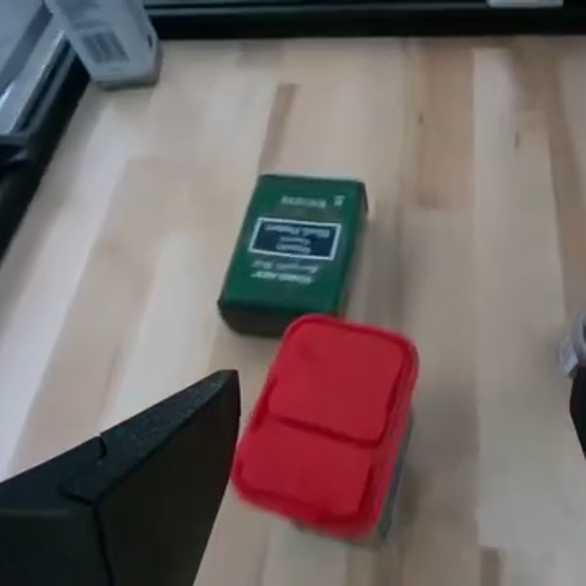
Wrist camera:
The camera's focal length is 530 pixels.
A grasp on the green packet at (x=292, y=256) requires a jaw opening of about 6 cm.
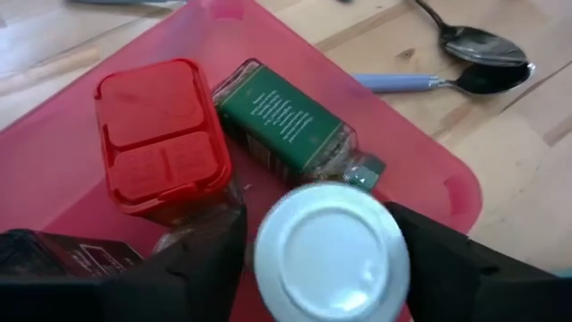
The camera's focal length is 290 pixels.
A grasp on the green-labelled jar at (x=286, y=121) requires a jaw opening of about 5 cm.
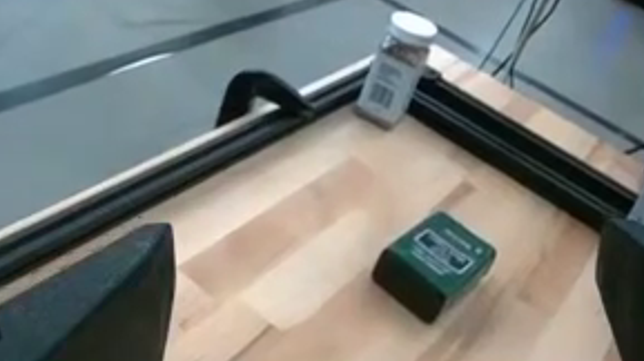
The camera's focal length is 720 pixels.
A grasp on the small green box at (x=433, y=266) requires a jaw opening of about 6 cm.
